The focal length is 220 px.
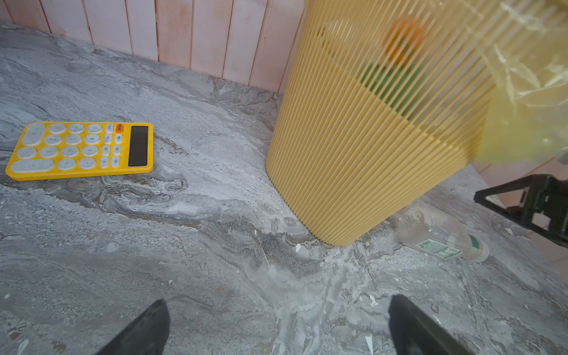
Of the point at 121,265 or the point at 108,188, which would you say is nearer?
the point at 121,265

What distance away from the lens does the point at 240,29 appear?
46.3 centimetres

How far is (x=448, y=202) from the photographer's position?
1.632 feet

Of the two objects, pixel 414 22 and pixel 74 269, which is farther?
pixel 74 269

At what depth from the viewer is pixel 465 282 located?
37.0 cm

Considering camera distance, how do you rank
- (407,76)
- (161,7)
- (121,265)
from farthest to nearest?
1. (161,7)
2. (121,265)
3. (407,76)

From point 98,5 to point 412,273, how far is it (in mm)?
688

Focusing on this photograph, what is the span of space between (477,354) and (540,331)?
0.547 feet

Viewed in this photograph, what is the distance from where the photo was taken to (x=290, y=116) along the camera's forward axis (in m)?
0.276

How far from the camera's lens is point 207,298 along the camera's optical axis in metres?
0.232

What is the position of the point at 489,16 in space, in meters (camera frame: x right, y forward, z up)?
(0.110, 0.122, 0.081)

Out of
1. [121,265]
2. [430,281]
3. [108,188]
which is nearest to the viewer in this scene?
[121,265]

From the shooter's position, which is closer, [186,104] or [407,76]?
[407,76]

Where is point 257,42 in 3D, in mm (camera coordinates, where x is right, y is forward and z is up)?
(-58, 484, 272)

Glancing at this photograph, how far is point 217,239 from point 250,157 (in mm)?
148

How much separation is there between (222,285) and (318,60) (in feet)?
0.793

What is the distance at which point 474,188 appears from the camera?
0.574 metres

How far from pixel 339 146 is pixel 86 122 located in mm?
330

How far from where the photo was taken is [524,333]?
1.137 ft

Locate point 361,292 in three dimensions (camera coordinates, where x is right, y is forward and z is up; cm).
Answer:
(10.2, 29.5, -14.3)

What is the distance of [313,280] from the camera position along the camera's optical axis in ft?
0.927

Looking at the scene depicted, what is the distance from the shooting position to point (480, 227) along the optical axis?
480 millimetres

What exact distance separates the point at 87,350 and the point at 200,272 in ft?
0.333
